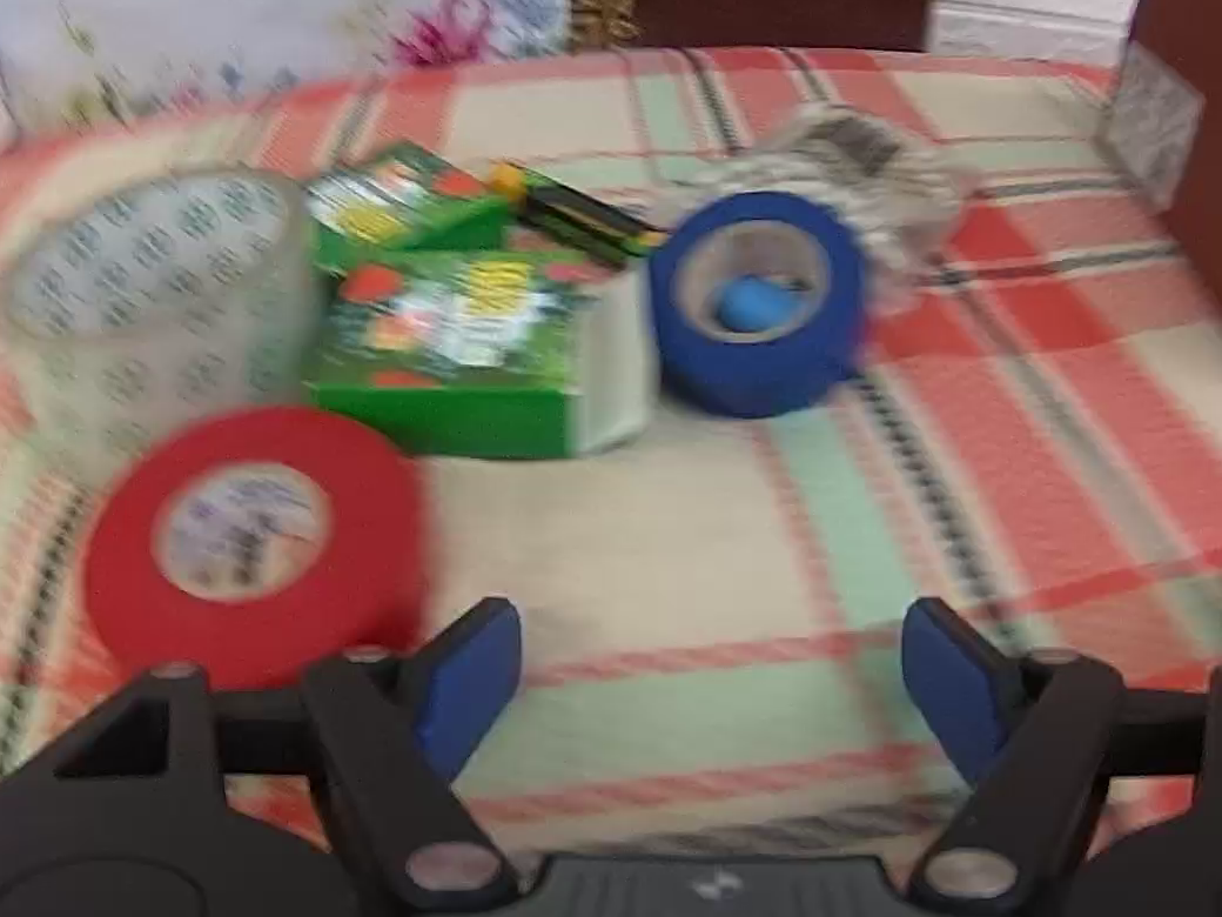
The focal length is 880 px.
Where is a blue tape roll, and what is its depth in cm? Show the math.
Location: (749, 379)
Endpoints: (652, 304), (865, 304)
Size in pixels = 865 - 652 = 213 px
True size ≈ 5.0 cm
Distance from the camera = focal length * true size / size in pixels = 880 * 5.0 / 213 = 20.7 cm
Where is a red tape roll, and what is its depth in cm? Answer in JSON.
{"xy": [260, 549], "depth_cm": 14.6}
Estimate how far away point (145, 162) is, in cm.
30.5
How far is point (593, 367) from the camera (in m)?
0.194
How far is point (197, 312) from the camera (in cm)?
16.0
